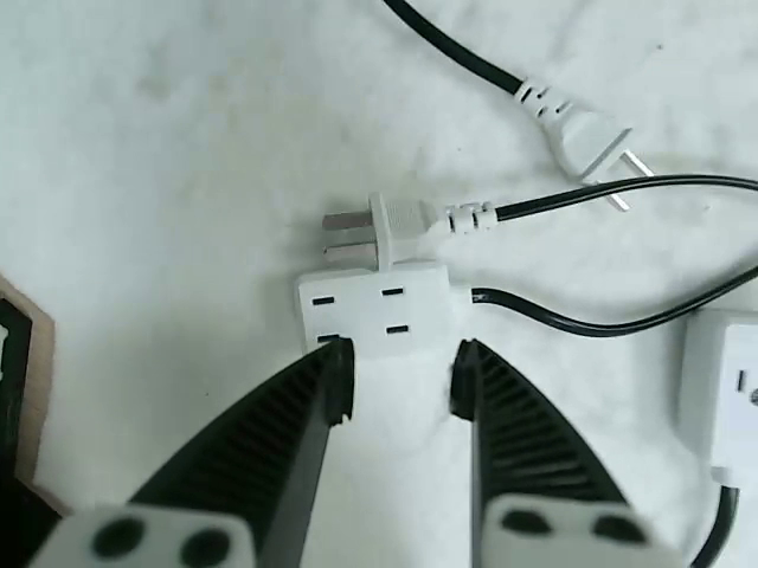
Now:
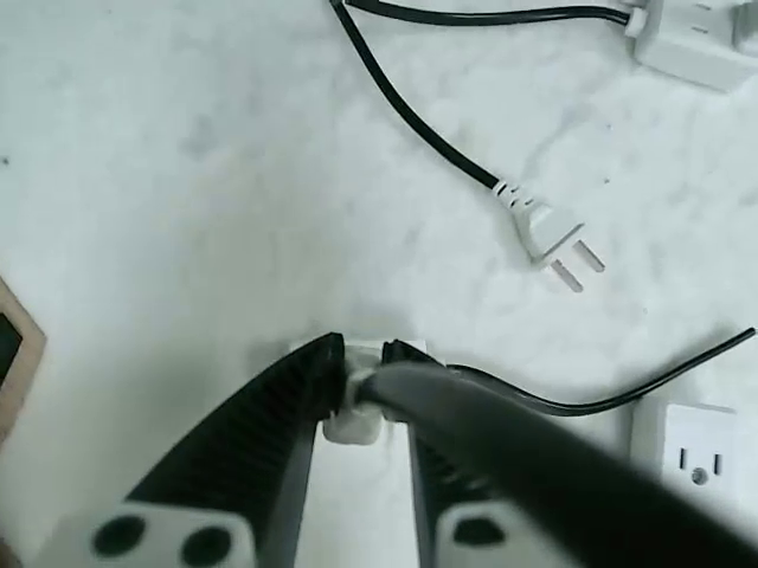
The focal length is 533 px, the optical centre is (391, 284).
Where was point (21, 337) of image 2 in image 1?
[31, 321]
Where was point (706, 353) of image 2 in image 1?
out of view
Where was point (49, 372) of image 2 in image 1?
[67, 351]
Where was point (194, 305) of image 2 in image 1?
[196, 266]
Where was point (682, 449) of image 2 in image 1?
[741, 371]
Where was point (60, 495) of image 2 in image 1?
[110, 464]
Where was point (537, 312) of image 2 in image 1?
[575, 227]
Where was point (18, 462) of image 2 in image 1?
[62, 439]
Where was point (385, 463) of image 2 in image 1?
[419, 404]
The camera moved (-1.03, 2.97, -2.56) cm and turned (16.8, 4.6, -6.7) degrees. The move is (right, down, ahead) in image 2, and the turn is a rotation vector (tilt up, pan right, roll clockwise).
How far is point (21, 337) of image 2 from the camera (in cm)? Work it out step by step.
Same point in image 1: (31, 321)
Lens distortion: small
Corrected for the turn = (31, 321) rotated by (-16.8, -4.6, 6.7) degrees = (-70, 442)
Disparity in y = 442 - 337 = 105 px
Pixels from centre = 442 - 284 = 158 px
Depth = (focal length × move down - pixels from centre × move ahead) / disparity = (533 × 2.97 - 158 × (-2.56)) / 105 = (1583.01 - (-404.48)) / 105 = 1987.49 / 105 = 18.9 cm
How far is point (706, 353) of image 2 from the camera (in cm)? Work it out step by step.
Same point in image 1: out of view, so can't triangulate
Estimated depth ≈ 20.6 cm
